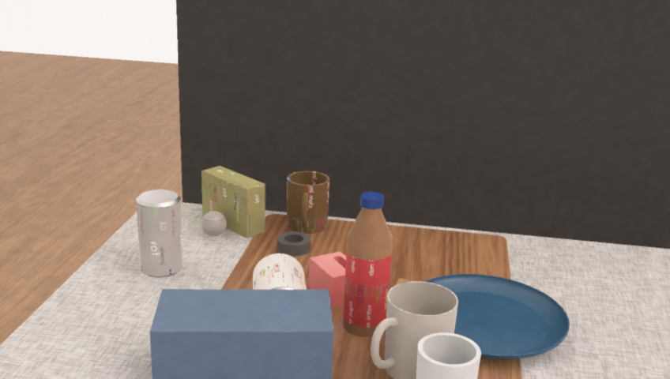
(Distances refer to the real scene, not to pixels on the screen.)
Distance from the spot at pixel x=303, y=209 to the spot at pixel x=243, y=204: 102 mm
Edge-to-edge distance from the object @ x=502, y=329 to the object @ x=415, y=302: 6 mm
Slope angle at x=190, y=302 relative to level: 0 deg
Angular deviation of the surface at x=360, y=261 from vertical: 0 deg
